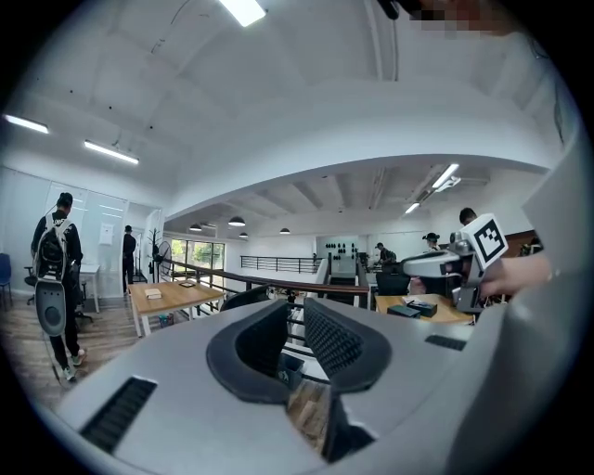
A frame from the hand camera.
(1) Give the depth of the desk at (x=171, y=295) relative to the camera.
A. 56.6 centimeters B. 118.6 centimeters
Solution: B. 118.6 centimeters
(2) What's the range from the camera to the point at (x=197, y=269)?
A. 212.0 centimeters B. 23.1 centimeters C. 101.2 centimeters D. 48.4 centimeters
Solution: A. 212.0 centimeters
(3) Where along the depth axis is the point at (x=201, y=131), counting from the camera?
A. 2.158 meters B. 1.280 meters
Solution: A. 2.158 meters
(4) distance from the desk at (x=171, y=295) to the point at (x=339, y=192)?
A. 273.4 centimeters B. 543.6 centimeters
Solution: B. 543.6 centimeters
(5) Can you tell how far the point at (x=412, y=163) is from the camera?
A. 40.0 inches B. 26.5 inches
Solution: A. 40.0 inches
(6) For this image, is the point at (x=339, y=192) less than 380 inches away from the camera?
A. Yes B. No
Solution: A. Yes
